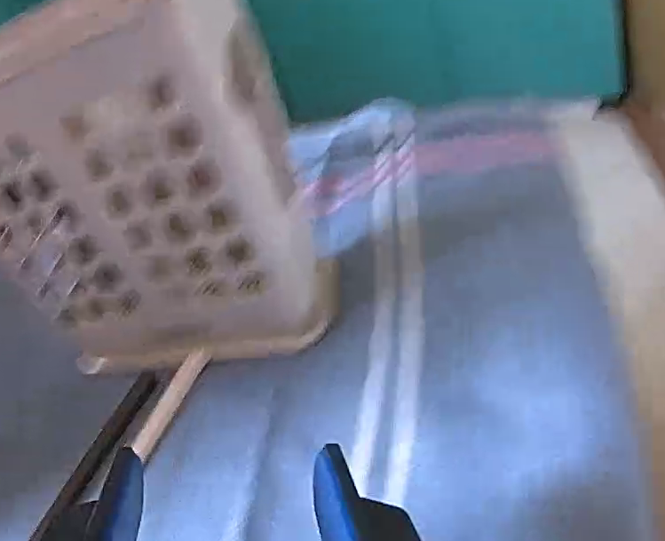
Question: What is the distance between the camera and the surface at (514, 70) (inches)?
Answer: approx. 46.0 in

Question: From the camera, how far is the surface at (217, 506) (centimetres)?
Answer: approx. 17.8 cm

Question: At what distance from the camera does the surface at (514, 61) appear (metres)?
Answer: approx. 1.156 m

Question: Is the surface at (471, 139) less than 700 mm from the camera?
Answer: yes

